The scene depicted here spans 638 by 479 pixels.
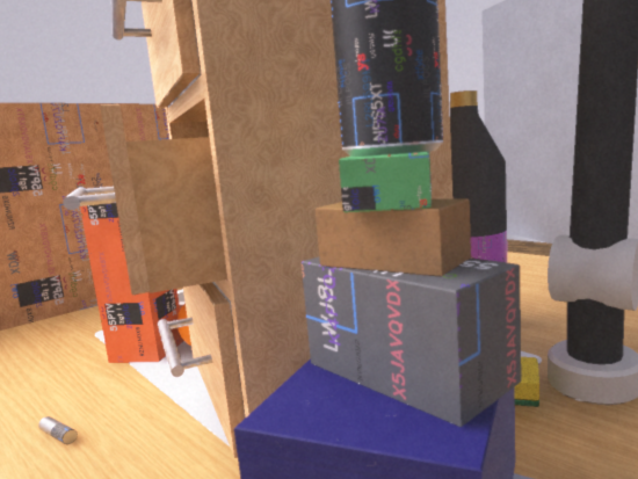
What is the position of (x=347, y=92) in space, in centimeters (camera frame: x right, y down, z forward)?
(1.4, -7.1, 24.0)

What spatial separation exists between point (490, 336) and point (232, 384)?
0.788ft

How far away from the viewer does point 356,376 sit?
271 millimetres

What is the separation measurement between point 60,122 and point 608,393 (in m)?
0.935

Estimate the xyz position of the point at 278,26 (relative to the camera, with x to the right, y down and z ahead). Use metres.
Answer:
(-0.027, -0.151, 0.354)

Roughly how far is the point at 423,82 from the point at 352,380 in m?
0.163

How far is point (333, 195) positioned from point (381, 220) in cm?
14.5

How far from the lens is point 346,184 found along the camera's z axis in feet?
0.773

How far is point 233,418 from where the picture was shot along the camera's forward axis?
1.336 feet

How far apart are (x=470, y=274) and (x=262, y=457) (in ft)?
0.434

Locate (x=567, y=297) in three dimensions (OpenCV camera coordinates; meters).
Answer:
(0.248, 0.058, 0.471)

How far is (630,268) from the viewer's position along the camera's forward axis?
16.62 inches

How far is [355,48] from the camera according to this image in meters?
0.230

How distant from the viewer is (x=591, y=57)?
45.1 centimetres

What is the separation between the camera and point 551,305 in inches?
28.81

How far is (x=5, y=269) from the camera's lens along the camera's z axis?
883 mm

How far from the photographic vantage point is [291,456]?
0.231 metres
